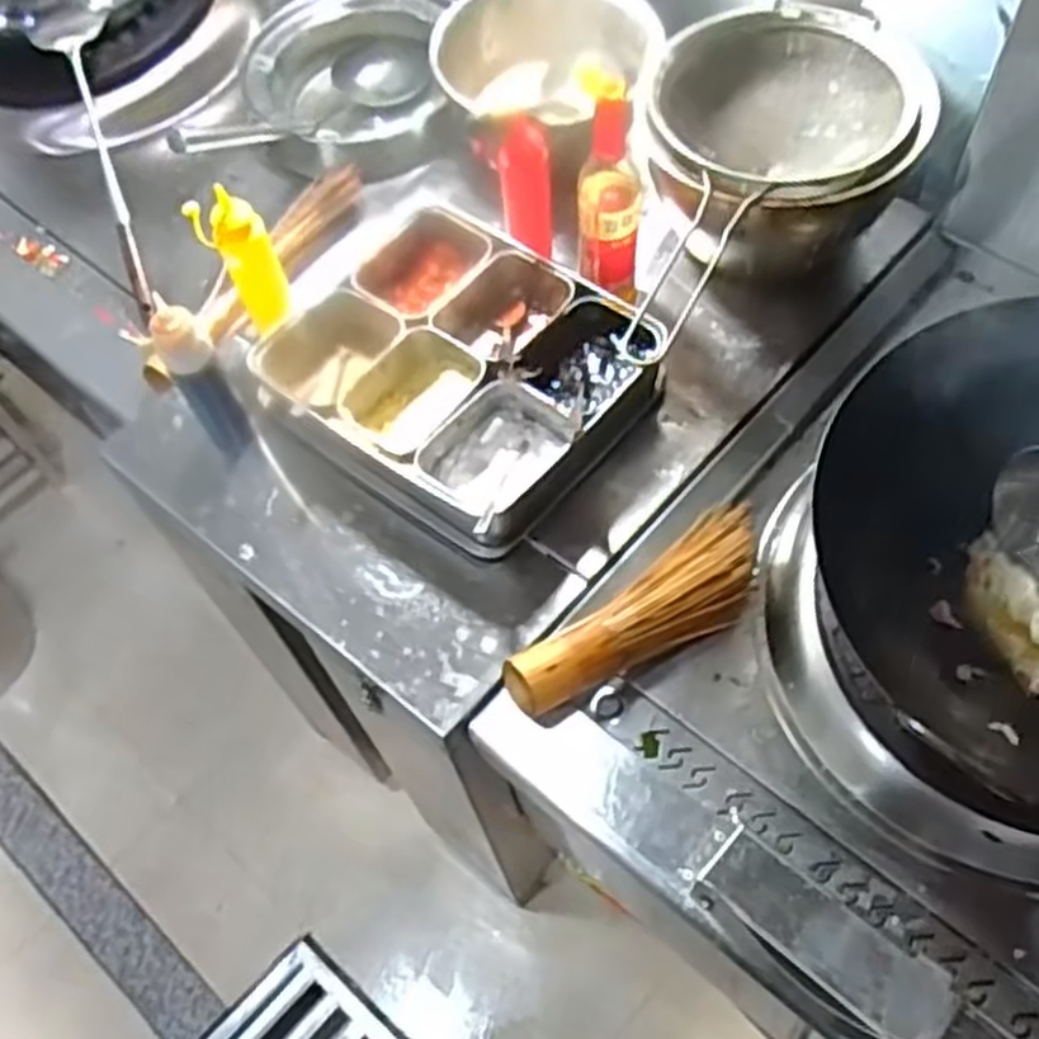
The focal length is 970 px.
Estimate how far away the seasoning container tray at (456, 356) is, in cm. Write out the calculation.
Edge pixels: (311, 267), (598, 465)
Real span: about 34.2 cm
Span in pixels = sqrt((598 - 311)^2 + (465 - 267)^2) = 349 px
Depth = focal length * real span / span in pixels = 970 * 34.2 / 349 = 95.1 cm
